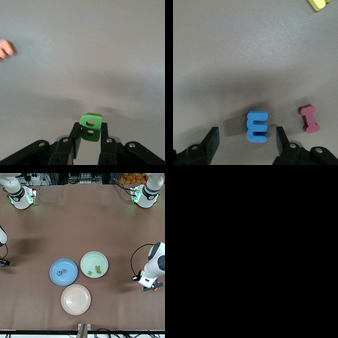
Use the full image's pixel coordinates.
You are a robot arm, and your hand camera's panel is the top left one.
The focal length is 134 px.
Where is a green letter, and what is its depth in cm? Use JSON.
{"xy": [90, 126], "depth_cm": 14.4}
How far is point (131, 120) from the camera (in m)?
0.212
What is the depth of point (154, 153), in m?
0.220
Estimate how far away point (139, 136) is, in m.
0.215
